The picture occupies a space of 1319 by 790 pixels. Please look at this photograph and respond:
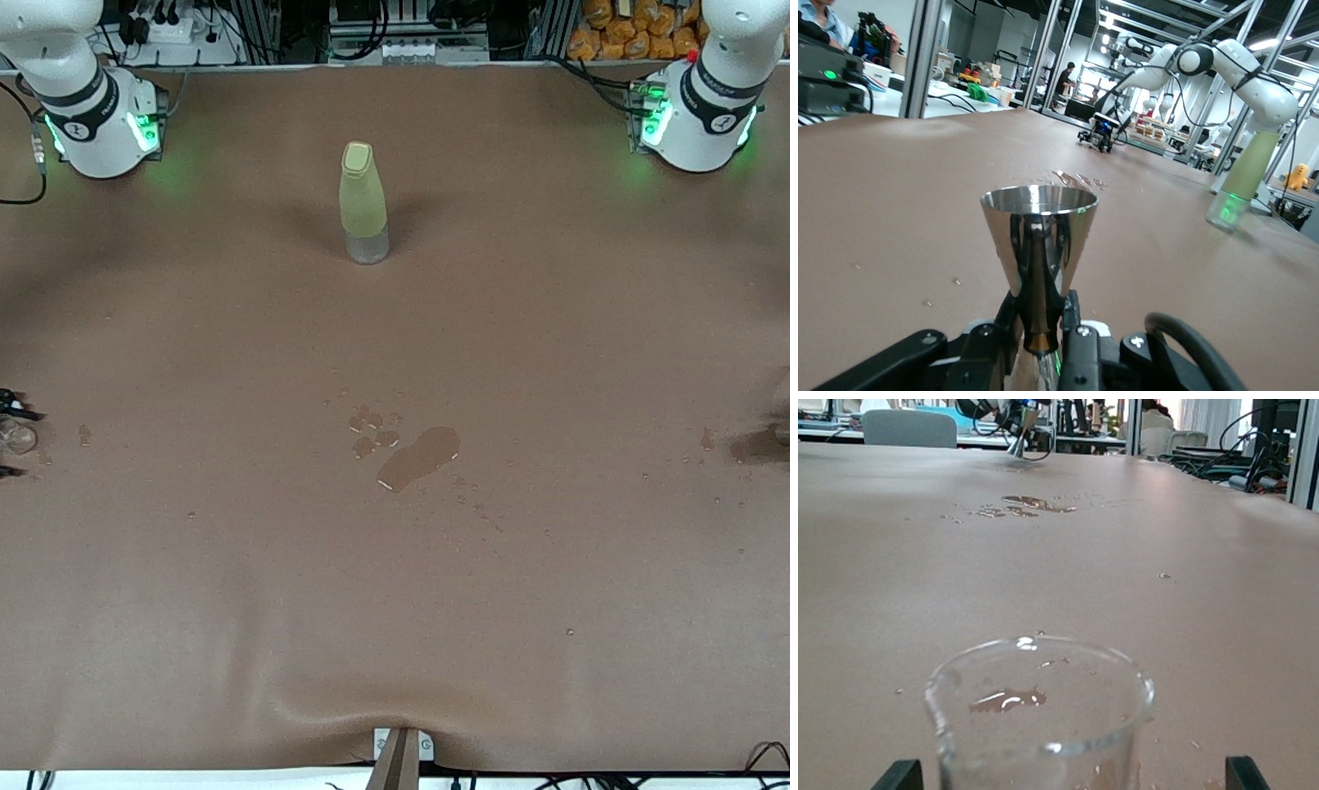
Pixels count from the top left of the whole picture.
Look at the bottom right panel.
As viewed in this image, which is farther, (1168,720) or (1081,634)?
(1081,634)

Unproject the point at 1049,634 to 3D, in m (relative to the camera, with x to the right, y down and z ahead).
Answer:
(-0.004, 0.023, 0.300)

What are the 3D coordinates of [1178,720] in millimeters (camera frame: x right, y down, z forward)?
(52, 54, 217)

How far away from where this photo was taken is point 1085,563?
445 millimetres

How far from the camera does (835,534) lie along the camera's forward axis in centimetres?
50.8

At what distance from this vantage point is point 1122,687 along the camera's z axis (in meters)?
0.24

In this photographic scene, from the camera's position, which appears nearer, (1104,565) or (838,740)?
(838,740)

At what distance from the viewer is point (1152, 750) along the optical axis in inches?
7.76

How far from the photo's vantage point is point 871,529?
539mm

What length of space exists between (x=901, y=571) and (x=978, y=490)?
1.430ft

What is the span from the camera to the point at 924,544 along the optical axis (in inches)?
19.02

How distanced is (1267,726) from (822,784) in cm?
17.1

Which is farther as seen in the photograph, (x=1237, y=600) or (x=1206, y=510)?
(x=1206, y=510)

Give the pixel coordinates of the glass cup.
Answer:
(1039, 768)

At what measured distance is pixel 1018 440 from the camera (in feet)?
3.98

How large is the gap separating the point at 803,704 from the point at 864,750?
0.152 feet

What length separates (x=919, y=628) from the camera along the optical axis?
11.95 inches
